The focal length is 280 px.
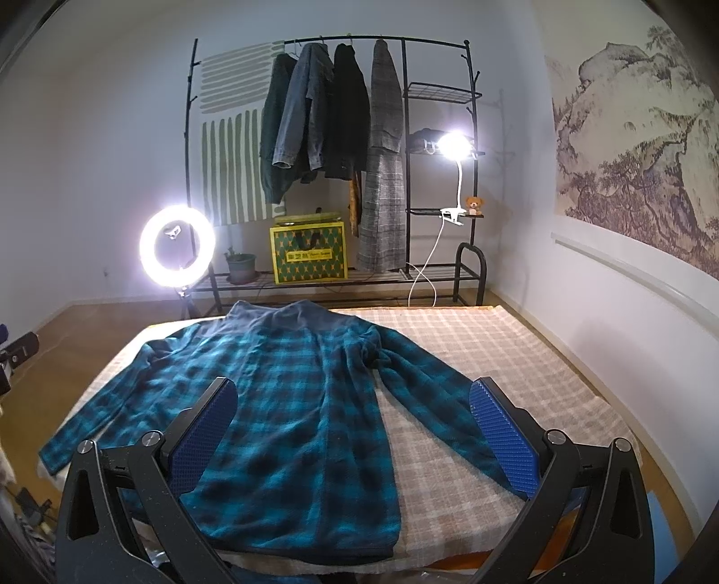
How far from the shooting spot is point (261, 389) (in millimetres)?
467

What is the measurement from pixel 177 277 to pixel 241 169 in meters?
0.61

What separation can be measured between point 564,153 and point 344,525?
1.42 meters

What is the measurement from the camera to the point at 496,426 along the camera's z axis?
83 millimetres

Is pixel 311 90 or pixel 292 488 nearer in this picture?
pixel 292 488

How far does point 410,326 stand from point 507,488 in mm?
479

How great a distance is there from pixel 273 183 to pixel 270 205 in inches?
9.82

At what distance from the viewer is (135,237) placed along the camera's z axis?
1.55m

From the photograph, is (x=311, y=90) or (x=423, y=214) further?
(x=423, y=214)

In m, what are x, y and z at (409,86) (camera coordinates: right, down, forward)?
(0.231, -0.922, 0.936)

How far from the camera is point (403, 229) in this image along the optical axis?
1.15m

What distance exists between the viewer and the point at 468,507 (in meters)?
0.24

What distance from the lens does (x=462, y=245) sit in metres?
1.40

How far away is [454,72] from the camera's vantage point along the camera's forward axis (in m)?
1.20

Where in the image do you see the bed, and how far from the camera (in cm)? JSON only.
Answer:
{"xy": [517, 360], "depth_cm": 53.9}

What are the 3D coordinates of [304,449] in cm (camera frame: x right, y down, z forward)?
(-7.1, 20.8, 33.4)

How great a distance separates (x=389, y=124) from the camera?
864 millimetres

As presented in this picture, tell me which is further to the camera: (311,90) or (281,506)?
(311,90)
